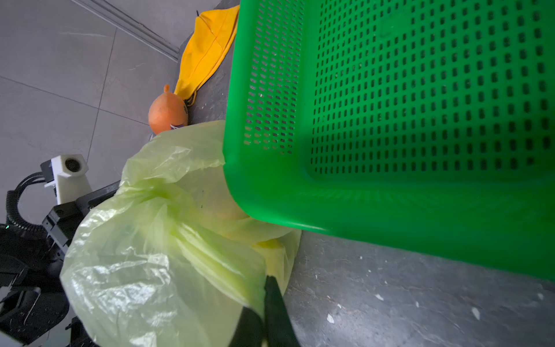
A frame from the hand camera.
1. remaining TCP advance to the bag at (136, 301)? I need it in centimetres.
1.0 centimetres.
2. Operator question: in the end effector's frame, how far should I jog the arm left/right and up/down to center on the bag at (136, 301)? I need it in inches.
3.2 inches to the left and 1.2 inches down.
